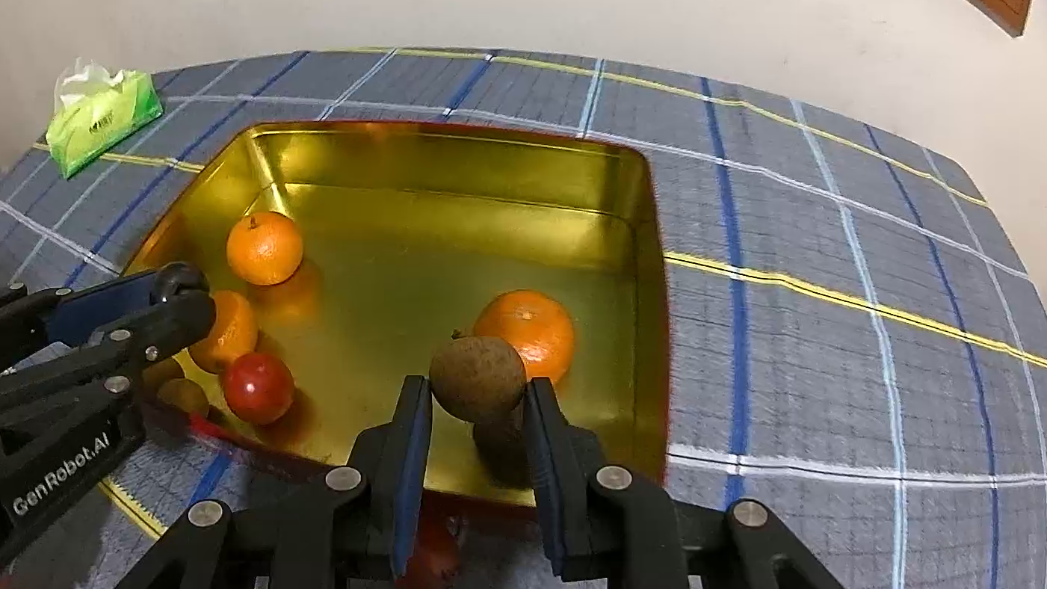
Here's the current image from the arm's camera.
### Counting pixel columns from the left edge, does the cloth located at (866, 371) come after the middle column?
yes

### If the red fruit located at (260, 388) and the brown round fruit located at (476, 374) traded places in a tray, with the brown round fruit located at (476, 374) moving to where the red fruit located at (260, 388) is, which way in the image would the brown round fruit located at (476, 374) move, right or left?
left

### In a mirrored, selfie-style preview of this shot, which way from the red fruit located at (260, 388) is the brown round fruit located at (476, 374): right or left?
left

